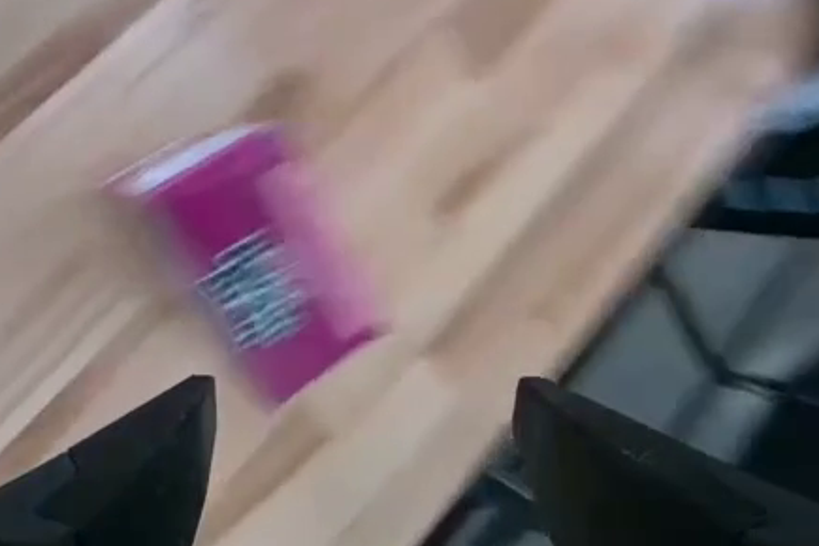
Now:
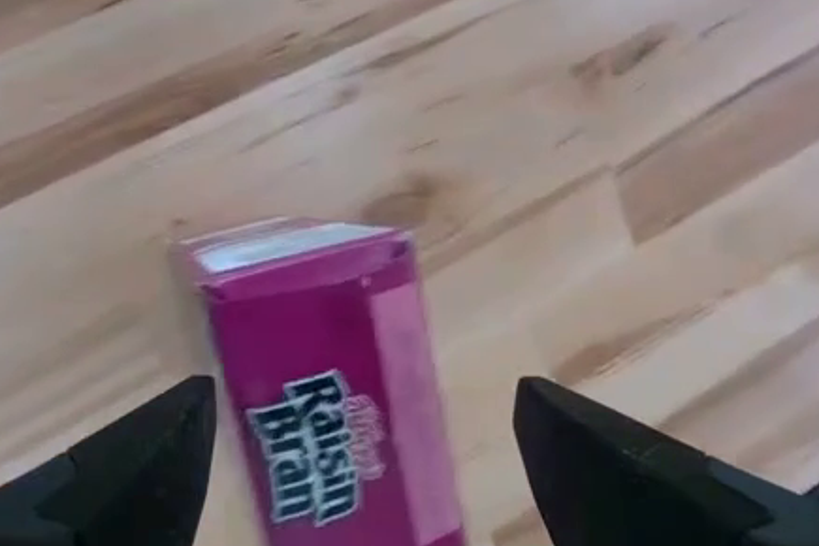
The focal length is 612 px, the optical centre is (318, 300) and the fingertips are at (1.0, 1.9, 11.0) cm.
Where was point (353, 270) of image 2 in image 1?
[256, 157]
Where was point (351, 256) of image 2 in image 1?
[251, 148]
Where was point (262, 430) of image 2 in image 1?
[209, 292]
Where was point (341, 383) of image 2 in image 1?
[259, 243]
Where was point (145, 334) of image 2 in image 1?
[97, 271]
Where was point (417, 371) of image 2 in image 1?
[315, 224]
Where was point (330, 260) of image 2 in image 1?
[238, 153]
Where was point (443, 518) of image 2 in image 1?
[354, 318]
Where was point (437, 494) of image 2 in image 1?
[347, 302]
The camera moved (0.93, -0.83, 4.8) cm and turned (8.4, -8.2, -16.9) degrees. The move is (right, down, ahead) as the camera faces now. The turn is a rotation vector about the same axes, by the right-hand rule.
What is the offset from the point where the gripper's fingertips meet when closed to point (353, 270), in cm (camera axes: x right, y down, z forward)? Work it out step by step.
Match in image 1: (256, 157)
Lens distortion: small
Corrected for the turn = (256, 157) rotated by (-8.4, 8.2, 16.9) degrees = (373, 249)
Disparity in y = 249 - 270 = -21 px
Pixels from centre = 249 - 300 = -51 px
Depth = (focal length · move down - pixels from centre · move ahead) / disparity = (612 · (-0.83) - (-51) · 4.8) / (-21) = (-507.96 - (-244.8)) / (-21) = -263.16 / (-21) = 12.5 cm
Right of the camera = (x - centre x) · depth / focal length = (353 - 318) · 12.5 / 612 = 0.7 cm
Down from the camera = (y - centre y) · depth / focal length = (270 - 300) · 12.5 / 612 = -0.6 cm
Offset = (right, down, depth) - fingertips = (0.7, -0.6, 12.5) - (1.0, 1.9, 11.0) = (-0.3, -2.5, 1.5) cm
Would the fingertips close on that exact spot? no
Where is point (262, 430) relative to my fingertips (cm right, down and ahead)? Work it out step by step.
Match in image 1: (209, 292)
Lens distortion: small
Corrected for the turn = (209, 292) rotated by (-8.4, 8.2, 16.9) degrees = (290, 362)
Disparity in y = 362 - 430 = -68 px
Pixels from centre = 362 - 300 = 62 px
Depth = (focal length · move down - pixels from centre · move ahead) / disparity = (612 · (-0.83) - 62 · 4.8) / (-68) = (-507.96 - 297.6) / (-68) = -805.56 / (-68) = 11.8 cm
Right of the camera = (x - centre x) · depth / focal length = (262 - 318) · 11.8 / 612 = -1.1 cm
Down from the camera = (y - centre y) · depth / focal length = (430 - 300) · 11.8 / 612 = 2.5 cm
Offset = (right, down, depth) - fingertips = (-1.1, 2.5, 11.8) - (1.0, 1.9, 11.0) = (-2.1, 0.6, 0.8) cm
Would the fingertips close on that exact spot? maybe
